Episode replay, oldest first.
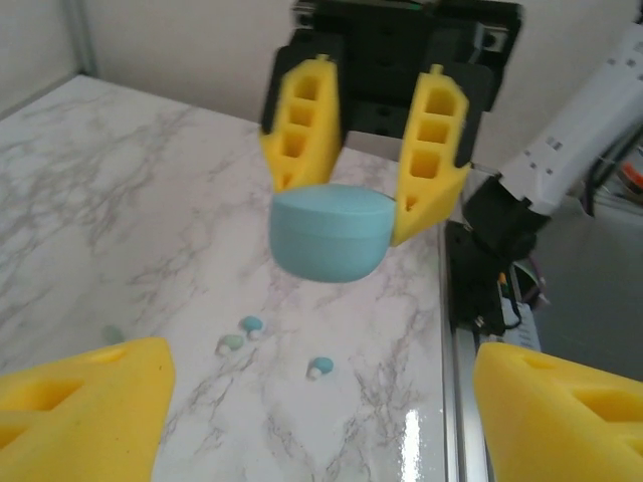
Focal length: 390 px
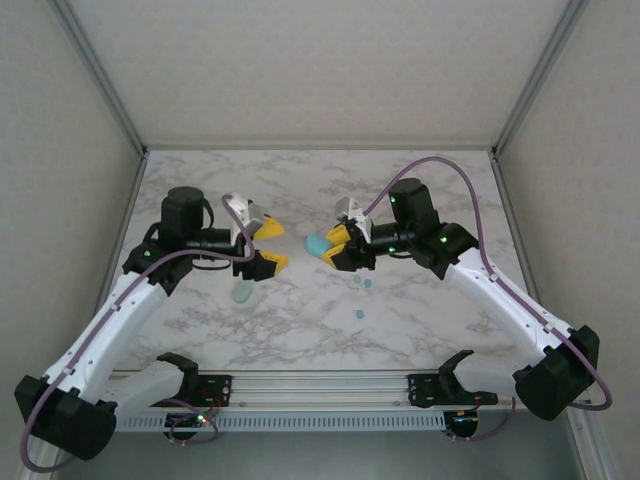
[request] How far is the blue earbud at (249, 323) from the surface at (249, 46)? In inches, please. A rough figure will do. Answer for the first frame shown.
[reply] Estimated: 21 inches.
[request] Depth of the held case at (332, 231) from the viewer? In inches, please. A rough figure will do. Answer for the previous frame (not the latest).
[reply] It's about 4 inches away.
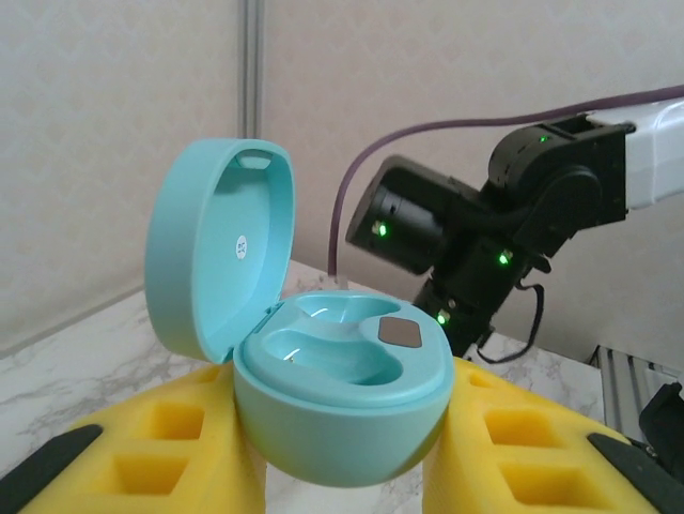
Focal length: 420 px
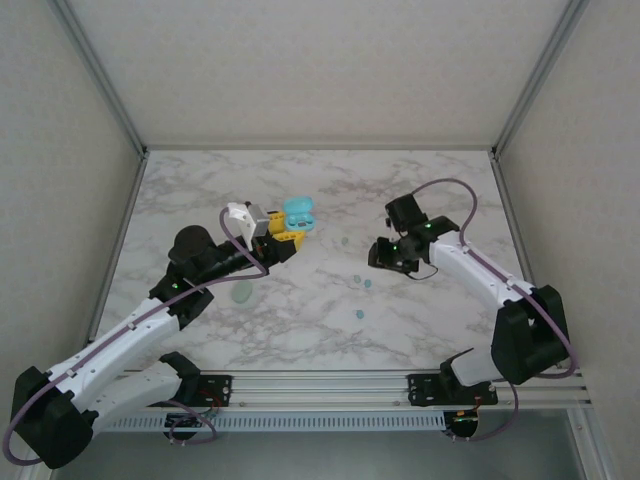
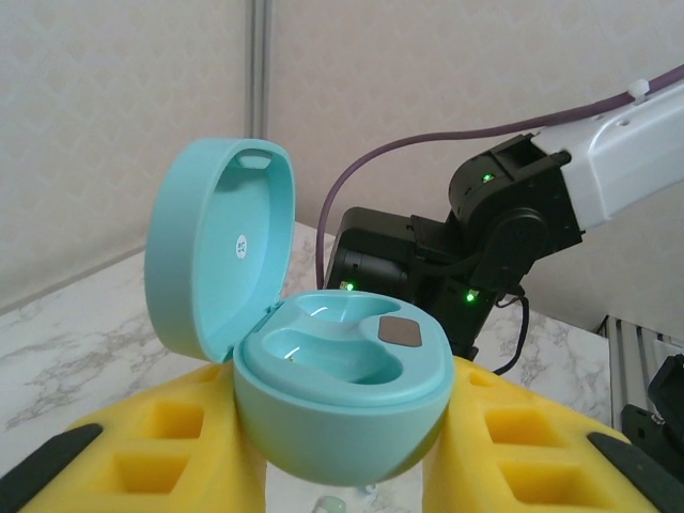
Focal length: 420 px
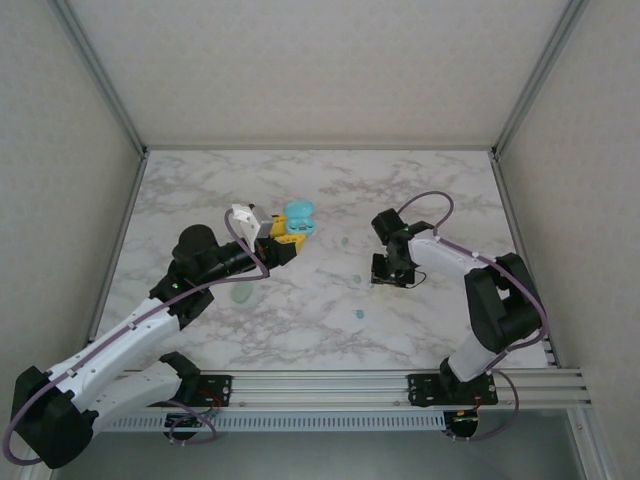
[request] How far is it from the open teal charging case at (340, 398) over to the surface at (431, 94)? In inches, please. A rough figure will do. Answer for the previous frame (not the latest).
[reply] About 28 inches, straight-line.
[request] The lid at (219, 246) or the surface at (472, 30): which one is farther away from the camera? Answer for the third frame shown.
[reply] I'd go with the surface at (472, 30).
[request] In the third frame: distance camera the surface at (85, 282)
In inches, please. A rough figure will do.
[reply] Around 25 inches.
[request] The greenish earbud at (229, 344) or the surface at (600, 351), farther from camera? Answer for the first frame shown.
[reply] The surface at (600, 351) is the farther one.
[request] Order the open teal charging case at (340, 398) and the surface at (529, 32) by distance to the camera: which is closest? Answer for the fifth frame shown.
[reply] That would be the open teal charging case at (340, 398).
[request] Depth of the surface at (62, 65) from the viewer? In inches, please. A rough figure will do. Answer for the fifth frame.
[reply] About 20 inches.
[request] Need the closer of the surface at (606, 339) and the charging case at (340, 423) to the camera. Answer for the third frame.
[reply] The charging case at (340, 423), it seems.
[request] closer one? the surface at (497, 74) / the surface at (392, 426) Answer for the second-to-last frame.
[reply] The surface at (392, 426) is closest.
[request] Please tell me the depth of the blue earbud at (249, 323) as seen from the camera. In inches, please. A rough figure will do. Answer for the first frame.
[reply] 17 inches from the camera.
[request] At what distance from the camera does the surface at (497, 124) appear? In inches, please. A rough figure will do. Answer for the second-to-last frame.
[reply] It's roughly 26 inches from the lens.
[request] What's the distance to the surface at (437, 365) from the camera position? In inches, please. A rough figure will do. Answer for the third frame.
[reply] I'd say 3 inches.
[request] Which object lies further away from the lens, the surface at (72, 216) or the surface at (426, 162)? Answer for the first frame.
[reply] That would be the surface at (72, 216).
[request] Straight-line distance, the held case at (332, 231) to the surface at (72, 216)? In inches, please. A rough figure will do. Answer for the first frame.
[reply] I'd say 20 inches.
